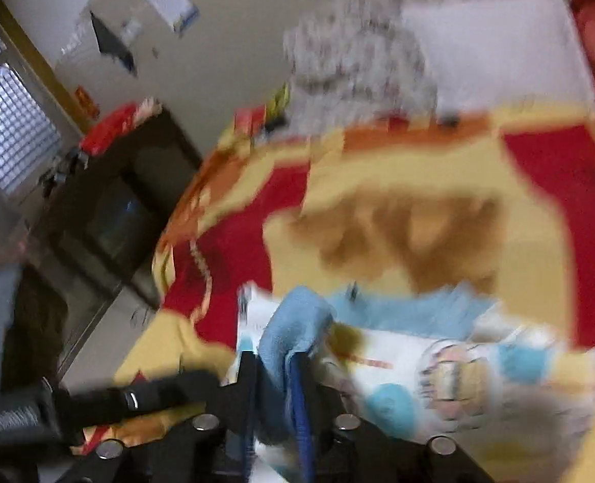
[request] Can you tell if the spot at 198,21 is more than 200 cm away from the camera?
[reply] No
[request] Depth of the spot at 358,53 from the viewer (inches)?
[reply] 26.9 in
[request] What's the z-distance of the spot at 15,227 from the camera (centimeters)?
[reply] 143.7 cm
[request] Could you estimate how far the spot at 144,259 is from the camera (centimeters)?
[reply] 210.3 cm
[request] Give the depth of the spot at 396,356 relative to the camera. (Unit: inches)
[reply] 6.1 in
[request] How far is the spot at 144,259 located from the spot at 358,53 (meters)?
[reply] 1.999 m
